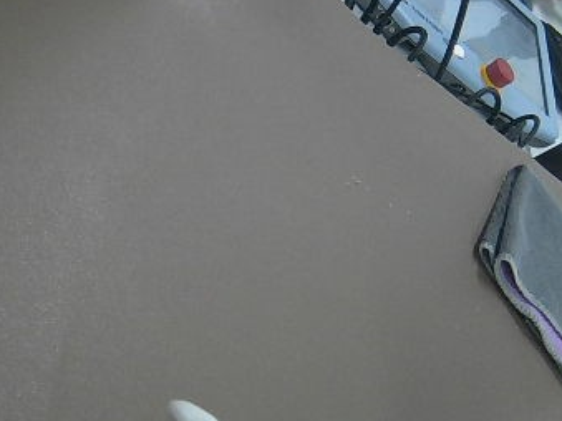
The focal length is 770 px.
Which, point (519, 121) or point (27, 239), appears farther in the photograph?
point (519, 121)

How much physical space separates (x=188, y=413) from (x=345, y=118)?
0.991ft

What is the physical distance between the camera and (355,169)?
1.436 feet

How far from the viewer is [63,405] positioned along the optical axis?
0.25m

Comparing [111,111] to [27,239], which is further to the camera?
[111,111]

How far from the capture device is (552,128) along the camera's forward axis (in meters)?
0.89

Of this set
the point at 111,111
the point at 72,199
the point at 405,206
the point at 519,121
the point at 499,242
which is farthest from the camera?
the point at 519,121

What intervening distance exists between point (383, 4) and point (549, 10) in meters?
0.56

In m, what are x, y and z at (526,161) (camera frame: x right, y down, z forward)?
(0.184, -0.036, 0.608)

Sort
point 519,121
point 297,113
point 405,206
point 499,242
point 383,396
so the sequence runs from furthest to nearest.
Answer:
point 519,121 → point 499,242 → point 405,206 → point 297,113 → point 383,396

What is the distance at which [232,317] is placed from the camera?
0.32 m

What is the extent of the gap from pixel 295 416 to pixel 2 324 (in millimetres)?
134

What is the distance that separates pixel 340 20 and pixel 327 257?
0.18 metres

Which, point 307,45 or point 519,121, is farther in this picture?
point 519,121

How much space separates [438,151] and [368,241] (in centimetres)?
12.4

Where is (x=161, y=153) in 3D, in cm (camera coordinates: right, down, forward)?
(-5.2, -2.5, 33.7)

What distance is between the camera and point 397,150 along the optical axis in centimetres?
48.0

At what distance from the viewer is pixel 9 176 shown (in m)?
0.28

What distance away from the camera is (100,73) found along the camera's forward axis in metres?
0.33

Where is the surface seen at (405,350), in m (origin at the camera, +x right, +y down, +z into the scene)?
(0.063, 0.071, 0.397)

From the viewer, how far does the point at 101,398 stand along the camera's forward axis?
0.860 feet

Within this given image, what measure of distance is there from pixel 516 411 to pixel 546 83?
58.3 centimetres

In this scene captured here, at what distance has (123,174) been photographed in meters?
0.32
